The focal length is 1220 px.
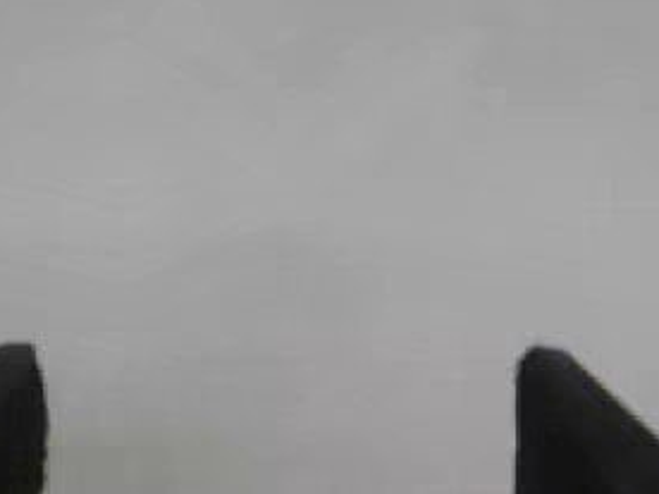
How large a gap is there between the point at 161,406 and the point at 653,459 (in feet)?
0.914

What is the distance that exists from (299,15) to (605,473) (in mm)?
380

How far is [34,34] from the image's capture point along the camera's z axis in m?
0.450

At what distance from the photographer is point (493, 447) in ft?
1.189

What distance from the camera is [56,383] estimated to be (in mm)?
371

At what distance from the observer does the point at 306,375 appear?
374mm

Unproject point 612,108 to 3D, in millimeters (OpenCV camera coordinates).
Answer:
(101, -50, 438)

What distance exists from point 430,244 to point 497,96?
0.071 m

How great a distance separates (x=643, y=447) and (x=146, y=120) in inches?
13.58

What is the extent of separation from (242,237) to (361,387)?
0.066m

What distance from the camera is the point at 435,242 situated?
0.403 metres

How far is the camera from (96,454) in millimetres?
358

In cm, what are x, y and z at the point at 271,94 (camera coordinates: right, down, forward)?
(-2.1, -5.5, 43.8)

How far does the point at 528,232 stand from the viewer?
16.01 inches

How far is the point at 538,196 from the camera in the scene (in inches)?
16.35

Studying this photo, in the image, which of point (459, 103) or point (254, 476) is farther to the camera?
point (459, 103)

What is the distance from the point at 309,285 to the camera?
392mm

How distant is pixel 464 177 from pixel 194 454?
5.24 inches

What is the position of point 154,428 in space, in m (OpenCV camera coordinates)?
(-0.051, 0.052, 0.363)

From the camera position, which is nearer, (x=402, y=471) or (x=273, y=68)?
(x=402, y=471)
